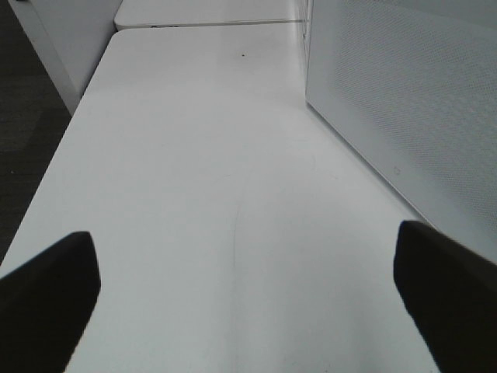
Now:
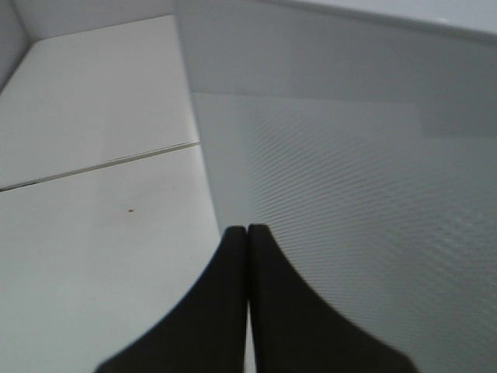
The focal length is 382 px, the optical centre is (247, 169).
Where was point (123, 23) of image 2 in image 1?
out of view
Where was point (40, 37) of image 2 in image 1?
out of view
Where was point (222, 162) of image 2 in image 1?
[322, 12]
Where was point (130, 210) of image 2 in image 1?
[243, 55]
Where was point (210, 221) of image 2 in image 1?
[295, 71]
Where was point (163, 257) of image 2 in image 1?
[262, 85]
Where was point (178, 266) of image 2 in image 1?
[270, 91]
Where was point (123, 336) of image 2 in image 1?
[235, 117]
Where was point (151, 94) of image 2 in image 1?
out of view
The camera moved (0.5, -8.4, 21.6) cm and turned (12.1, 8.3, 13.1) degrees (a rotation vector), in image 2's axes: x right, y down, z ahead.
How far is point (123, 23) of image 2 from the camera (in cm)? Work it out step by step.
Match in image 1: out of view, so can't triangulate
Depth by eye ≈ 101.6 cm
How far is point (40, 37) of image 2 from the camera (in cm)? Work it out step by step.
Match in image 1: out of view, so can't triangulate
Depth by eye ≈ 99.8 cm
